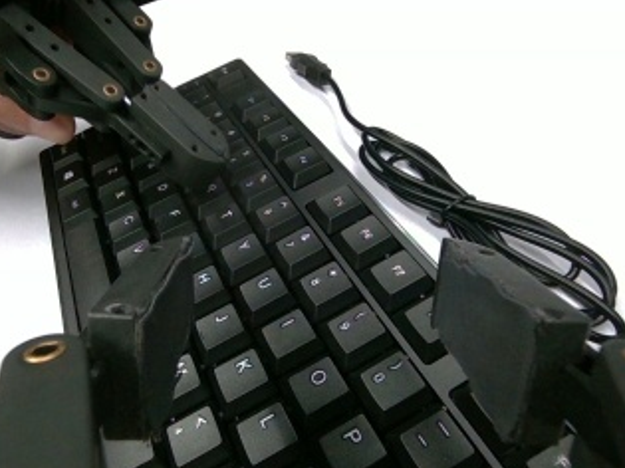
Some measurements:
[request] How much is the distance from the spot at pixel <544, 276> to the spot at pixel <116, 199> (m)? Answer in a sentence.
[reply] Taking depth into account, the spot at pixel <544, 276> and the spot at pixel <116, 199> are 0.176 metres apart.
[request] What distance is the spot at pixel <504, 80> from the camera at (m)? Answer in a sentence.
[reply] The estimated depth of the spot at pixel <504, 80> from the camera is 0.239 metres.
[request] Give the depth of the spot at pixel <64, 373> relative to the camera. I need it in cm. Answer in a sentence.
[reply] The spot at pixel <64, 373> is at a depth of 5.4 centimetres.
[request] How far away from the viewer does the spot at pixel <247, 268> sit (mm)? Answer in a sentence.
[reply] The distance from the camera to the spot at pixel <247, 268> is 156 millimetres.
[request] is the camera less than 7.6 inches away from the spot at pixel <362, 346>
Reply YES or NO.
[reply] YES
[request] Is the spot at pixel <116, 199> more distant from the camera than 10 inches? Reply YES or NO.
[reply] NO
